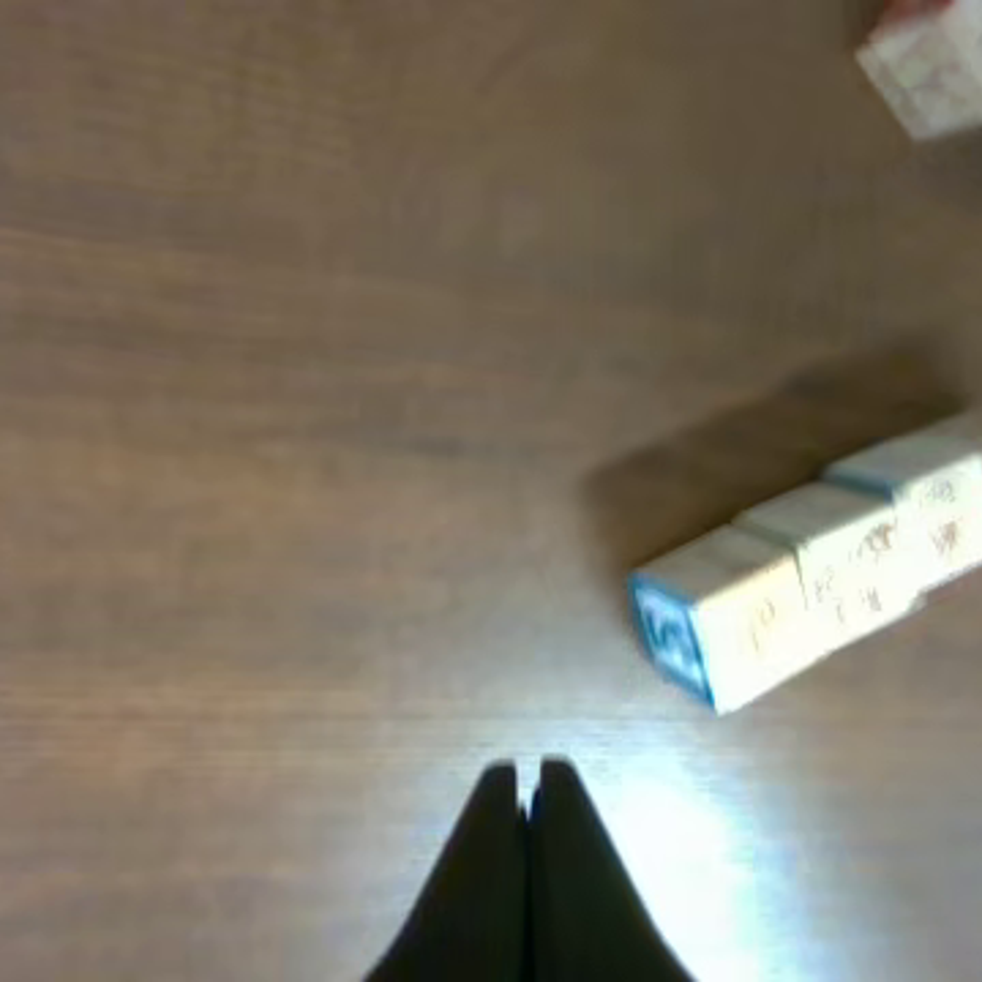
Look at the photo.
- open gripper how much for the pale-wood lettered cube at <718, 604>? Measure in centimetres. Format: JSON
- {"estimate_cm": 4.0}
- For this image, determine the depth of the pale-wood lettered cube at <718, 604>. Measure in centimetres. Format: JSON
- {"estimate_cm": 19.7}
